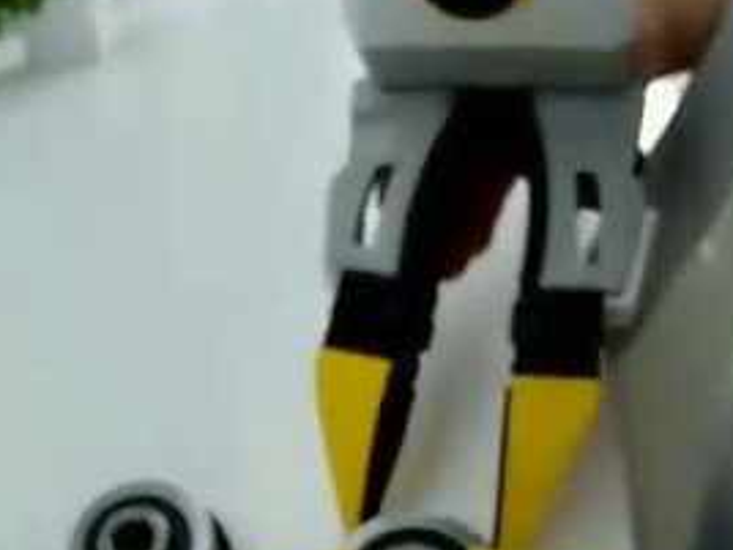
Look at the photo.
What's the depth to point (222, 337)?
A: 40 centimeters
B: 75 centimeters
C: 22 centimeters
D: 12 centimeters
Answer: C
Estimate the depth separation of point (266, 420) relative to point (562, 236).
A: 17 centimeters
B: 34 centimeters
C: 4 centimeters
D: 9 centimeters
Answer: C
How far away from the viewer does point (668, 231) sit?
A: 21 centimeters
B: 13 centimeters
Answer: A
